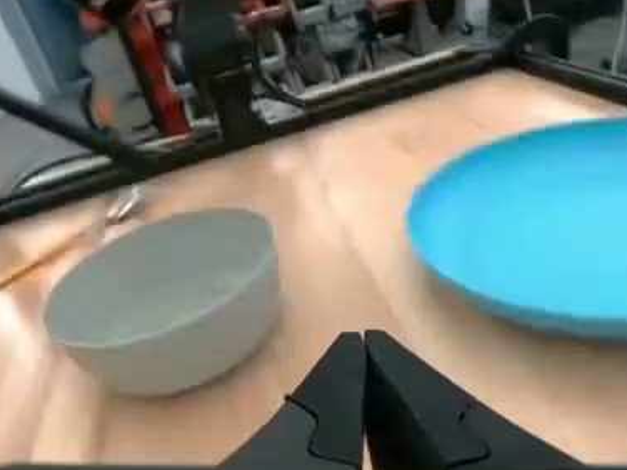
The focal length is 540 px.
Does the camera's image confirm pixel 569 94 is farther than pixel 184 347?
Yes

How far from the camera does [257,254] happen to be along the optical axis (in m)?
0.386

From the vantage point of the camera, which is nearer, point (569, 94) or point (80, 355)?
point (80, 355)

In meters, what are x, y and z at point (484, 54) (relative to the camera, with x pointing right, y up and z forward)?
(0.227, 0.240, 0.729)

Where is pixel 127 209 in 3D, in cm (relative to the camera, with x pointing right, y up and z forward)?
(-20.7, 2.8, 59.8)

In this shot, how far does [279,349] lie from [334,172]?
26.6 cm

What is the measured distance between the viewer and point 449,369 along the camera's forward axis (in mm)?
285

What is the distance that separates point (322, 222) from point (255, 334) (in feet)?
0.562

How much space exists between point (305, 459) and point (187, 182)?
61.2cm

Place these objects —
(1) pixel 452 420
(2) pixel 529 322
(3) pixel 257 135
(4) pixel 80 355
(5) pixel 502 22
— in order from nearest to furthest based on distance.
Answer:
(1) pixel 452 420, (2) pixel 529 322, (4) pixel 80 355, (3) pixel 257 135, (5) pixel 502 22

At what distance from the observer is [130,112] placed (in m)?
2.783

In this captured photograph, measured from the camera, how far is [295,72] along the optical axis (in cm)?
226.9

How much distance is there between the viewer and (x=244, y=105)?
2.246 feet

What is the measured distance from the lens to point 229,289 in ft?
1.338

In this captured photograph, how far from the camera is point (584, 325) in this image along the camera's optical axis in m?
0.252

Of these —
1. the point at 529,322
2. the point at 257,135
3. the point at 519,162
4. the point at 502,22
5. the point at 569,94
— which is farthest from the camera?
the point at 502,22

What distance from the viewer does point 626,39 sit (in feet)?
9.901

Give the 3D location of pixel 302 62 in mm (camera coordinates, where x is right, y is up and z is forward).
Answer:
(-46, 713, 2267)

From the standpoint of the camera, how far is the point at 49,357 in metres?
0.392

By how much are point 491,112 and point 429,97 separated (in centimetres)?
11.4

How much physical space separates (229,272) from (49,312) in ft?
0.423

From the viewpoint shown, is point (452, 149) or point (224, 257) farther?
point (452, 149)

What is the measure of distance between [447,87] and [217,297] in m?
0.456
